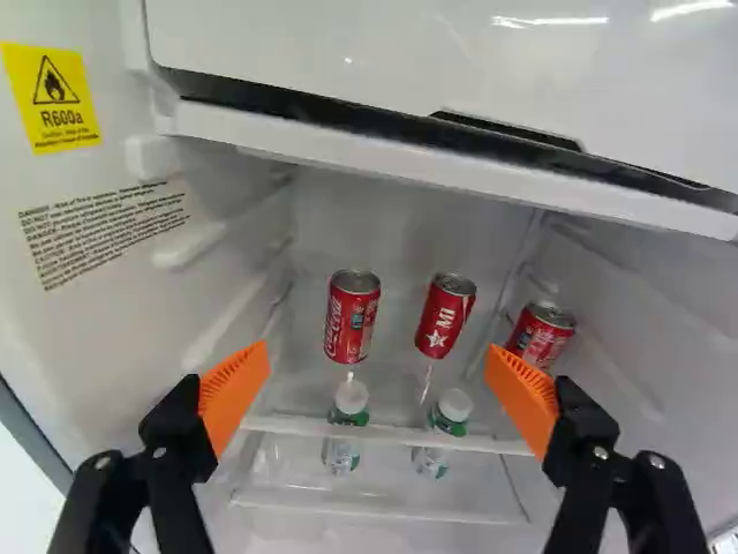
Assuming the white-capped bottle at (450, 412) stays put, should the red can at (452, 293) be carried down or up in the picture to reach it? Down
The fridge at (265, 147) is the goal: which vertical direction on screen gets the red can at (452, 293) there? Up
Seen from the wrist camera, is moving the red can at (452, 293) toward the fridge at (265, 147) a move to the right or to the left? Left
Does the red can at (452, 293) have a width above 2 centimeters? (Y/N) Y
What horizontal direction, left or right, takes the white-capped bottle at (450, 412) to the fridge at (265, 147) in this picture? Left
Answer farther or closer: relative to the camera, which way must the red can at (452, 293) move to reach the fridge at (265, 147)? Closer
Which way does the white-capped bottle at (450, 412) need to move relative to the camera to reach the fridge at (265, 147), farther or closer? Closer
